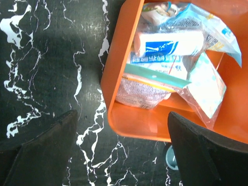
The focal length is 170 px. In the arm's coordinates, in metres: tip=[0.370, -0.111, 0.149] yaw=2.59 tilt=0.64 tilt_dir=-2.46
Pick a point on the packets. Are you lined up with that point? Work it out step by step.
Packets: at (169, 46)
Where the gripper would land, going straight down: (103, 83)
Gap right in the image ≈ 0.071 m
Gap up in the image ≈ 0.059 m
Image right, in the arm's axes = (cos(yaw), sin(yaw)) = (cos(2.59), sin(2.59)) = (-0.852, 0.524)
Image up, in the arm's axes = (-sin(yaw), cos(yaw)) = (-0.524, -0.852)
Move = gap right × image right + gap up × image up = 0.071 × (-0.852, 0.524) + 0.059 × (-0.524, -0.852) = (-0.091, -0.013) m
New position = tip + move = (0.370, -0.111) + (-0.091, -0.013) = (0.279, -0.124) m
Length of the move = √((-0.091)² + (-0.013)²) = 0.092 m
Lined up (within 0.02 m)? 0.092 ≥ 0.02, so no
